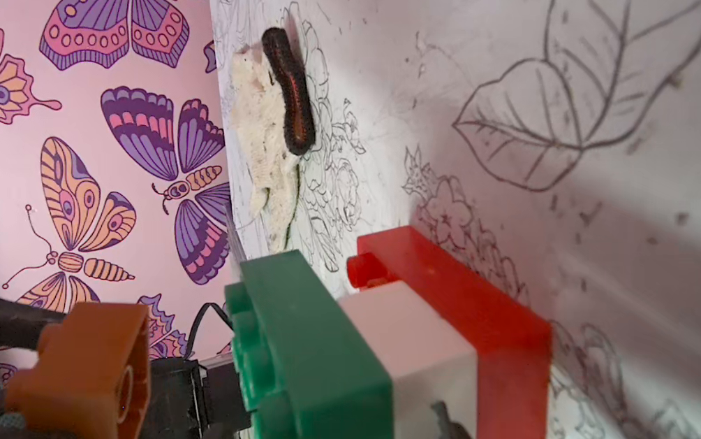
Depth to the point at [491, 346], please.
approximately 10.1 centimeters
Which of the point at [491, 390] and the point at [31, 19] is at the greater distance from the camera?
the point at [31, 19]
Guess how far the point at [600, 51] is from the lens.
approximately 8.0 centimeters
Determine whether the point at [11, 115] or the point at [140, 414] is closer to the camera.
the point at [140, 414]
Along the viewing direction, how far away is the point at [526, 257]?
approximately 10.8 centimeters
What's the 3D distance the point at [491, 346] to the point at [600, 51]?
approximately 5.7 centimeters
